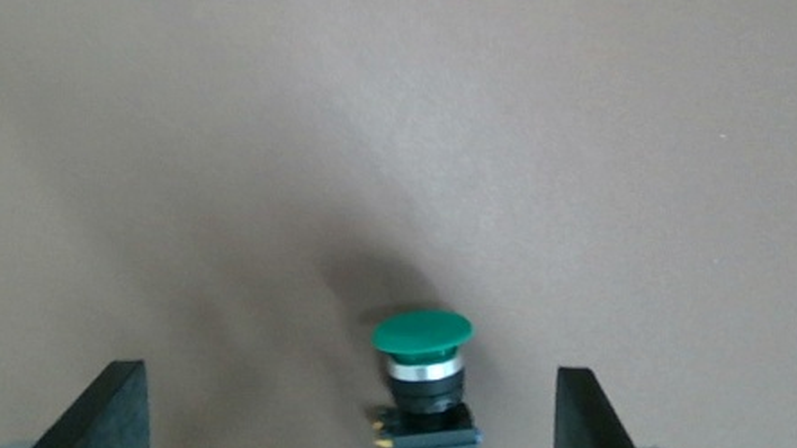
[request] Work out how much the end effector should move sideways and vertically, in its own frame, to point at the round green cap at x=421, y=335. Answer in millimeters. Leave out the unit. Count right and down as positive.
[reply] 18, 27
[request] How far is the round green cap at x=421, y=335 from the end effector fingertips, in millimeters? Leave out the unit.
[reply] 96
